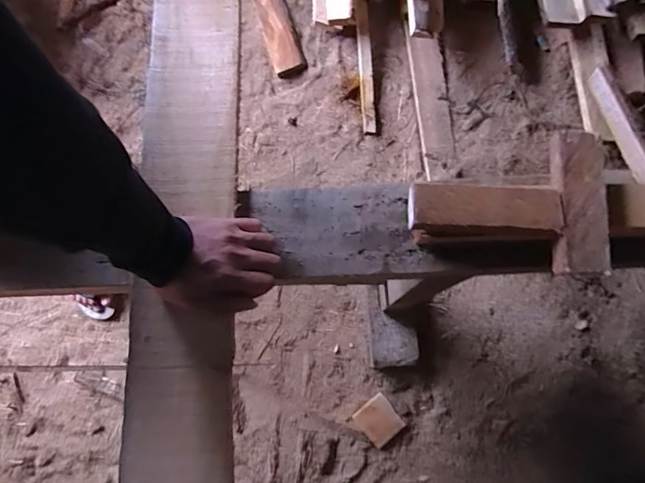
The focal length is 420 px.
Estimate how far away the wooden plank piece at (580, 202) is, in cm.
40.1
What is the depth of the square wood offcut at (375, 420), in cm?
108.9
